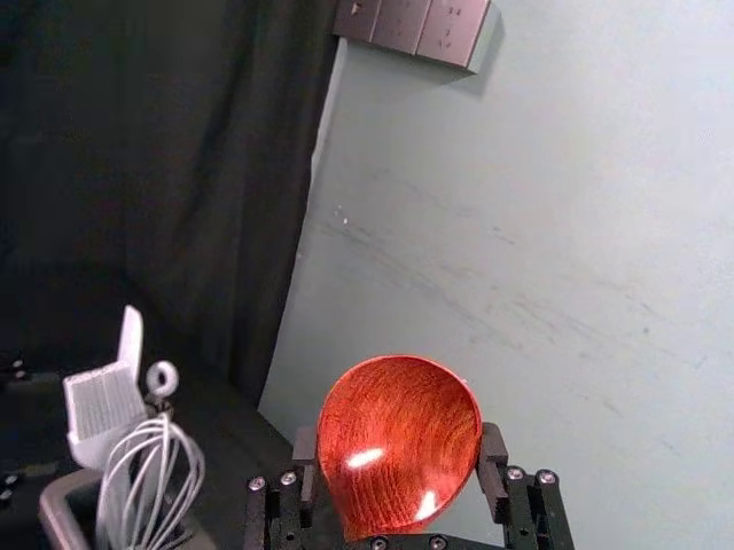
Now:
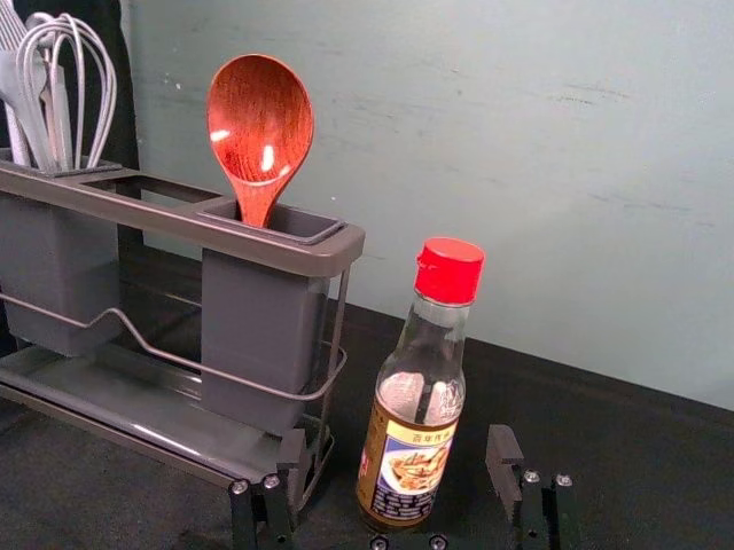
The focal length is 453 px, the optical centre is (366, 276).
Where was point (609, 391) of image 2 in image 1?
out of view
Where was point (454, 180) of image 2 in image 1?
[612, 422]
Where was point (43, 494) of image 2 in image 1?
out of view
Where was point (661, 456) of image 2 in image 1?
out of view
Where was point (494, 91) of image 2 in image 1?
[696, 346]
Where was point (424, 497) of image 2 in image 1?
out of view
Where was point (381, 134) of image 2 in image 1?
[536, 339]
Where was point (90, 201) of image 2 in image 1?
out of view
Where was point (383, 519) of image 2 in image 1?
out of view
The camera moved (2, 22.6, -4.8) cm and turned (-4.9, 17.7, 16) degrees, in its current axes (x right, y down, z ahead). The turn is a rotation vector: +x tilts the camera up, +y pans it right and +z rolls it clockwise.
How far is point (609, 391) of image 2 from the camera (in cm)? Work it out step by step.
Match in image 1: out of view, so can't triangulate
Depth ~ 42.8 cm
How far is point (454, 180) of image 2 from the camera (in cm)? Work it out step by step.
Match in image 1: (612, 422)
Lens distortion: small
Without the rotation = (612, 422) rotated by (4.9, -17.7, -16) degrees = (472, 321)
Parallax in y = 321 - 180 = 141 px
Pixels from centre = 321 - 276 = 45 px
Depth = (focal length * move down - pixels from centre * move ahead) / parallax = (453 * 22.6 - 45 * (-4.8)) / 141 = (10237.8 - (-216)) / 141 = 10453.8 / 141 = 74.1 cm
